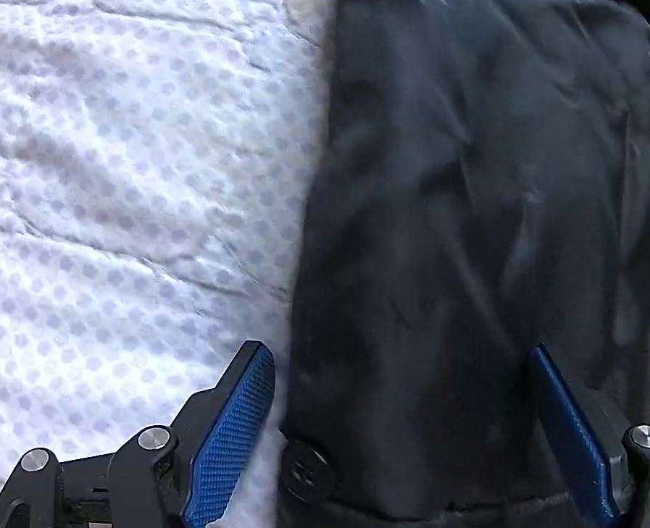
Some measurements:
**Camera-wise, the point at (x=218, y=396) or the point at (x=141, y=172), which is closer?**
point at (x=218, y=396)

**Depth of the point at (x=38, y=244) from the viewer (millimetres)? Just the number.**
109

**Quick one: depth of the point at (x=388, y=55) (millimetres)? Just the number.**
101

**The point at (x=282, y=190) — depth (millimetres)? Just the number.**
123

